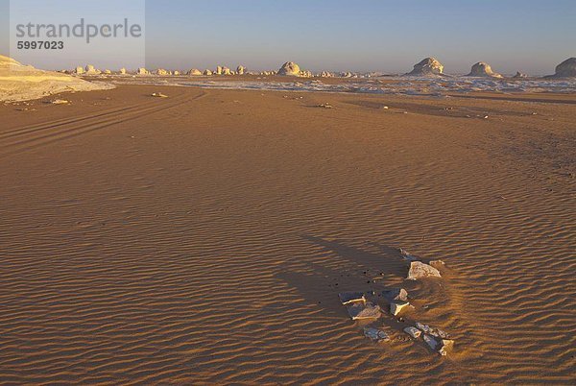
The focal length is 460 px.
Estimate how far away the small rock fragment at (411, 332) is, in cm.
533.6
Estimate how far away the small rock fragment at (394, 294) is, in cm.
604.7
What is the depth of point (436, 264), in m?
7.305
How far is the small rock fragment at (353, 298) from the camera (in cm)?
598.4
